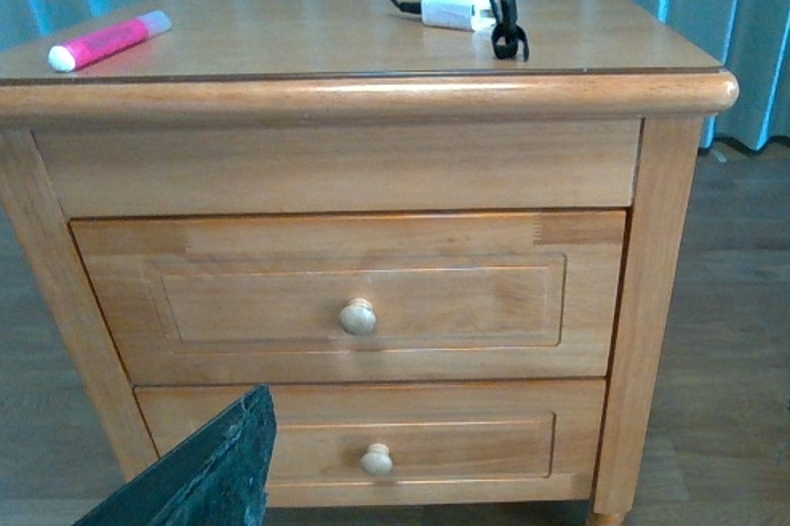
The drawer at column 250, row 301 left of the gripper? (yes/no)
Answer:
Yes.
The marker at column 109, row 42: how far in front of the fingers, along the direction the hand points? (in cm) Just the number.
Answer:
36.1
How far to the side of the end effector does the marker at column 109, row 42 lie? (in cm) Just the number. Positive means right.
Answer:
-25.2
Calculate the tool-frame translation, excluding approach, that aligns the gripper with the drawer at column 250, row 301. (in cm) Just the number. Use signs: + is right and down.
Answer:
-16.7, 18.2
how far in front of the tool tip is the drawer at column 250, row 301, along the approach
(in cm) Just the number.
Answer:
29.8
